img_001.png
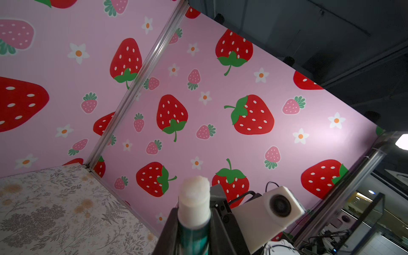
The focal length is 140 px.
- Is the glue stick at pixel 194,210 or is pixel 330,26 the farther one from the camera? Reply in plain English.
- Given the glue stick at pixel 194,210 and pixel 330,26, the farther one from the lens is pixel 330,26.
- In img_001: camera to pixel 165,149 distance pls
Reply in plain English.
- Judging by eye, pixel 165,149 is 70.4 centimeters from the camera.
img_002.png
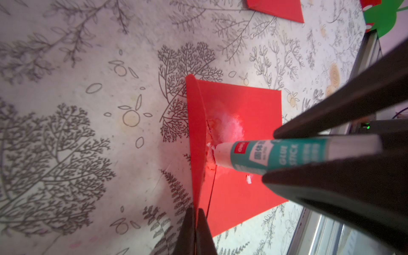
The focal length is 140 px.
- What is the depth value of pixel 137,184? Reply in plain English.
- Pixel 137,184 sits 8.1 centimeters from the camera.
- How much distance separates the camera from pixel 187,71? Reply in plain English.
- The z-distance from the camera to pixel 187,71 is 9.8 centimeters.
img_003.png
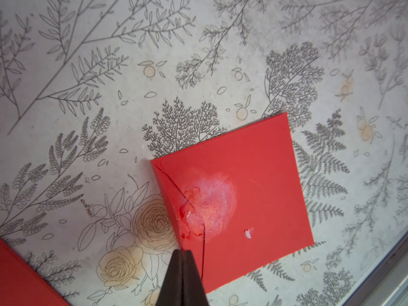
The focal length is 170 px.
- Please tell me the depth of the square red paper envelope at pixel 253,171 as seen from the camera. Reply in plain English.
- The square red paper envelope at pixel 253,171 sits 13.5 centimeters from the camera.
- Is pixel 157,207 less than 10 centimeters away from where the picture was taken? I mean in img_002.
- Yes.
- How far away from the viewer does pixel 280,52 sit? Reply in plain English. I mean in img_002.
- From where the picture was taken, pixel 280,52 is about 15.1 centimeters away.
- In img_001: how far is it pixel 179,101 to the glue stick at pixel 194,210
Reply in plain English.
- Measured in 3D, the distance from pixel 179,101 to the glue stick at pixel 194,210 is 65.5 centimeters.
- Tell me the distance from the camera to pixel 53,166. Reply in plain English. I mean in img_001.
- From where the picture was taken, pixel 53,166 is about 61.2 centimeters away.
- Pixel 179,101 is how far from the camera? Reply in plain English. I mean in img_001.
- The estimated depth of pixel 179,101 from the camera is 69.2 centimeters.
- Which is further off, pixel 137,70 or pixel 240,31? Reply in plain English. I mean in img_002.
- Of pixel 137,70 and pixel 240,31, the one with the larger depth is pixel 240,31.
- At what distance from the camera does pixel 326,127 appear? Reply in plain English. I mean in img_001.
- The distance from the camera to pixel 326,127 is 57.5 centimeters.
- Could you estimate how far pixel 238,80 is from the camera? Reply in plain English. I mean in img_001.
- The range from the camera to pixel 238,80 is 64.0 centimeters.
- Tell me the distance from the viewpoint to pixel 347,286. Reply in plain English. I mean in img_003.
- The distance between the lens and pixel 347,286 is 17.4 centimeters.
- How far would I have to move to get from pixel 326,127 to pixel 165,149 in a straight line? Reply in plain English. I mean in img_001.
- The Euclidean distance from pixel 326,127 to pixel 165,149 measures 69.8 centimeters.
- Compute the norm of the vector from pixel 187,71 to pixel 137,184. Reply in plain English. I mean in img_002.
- From pixel 187,71 to pixel 137,184 it is 7.4 centimeters.
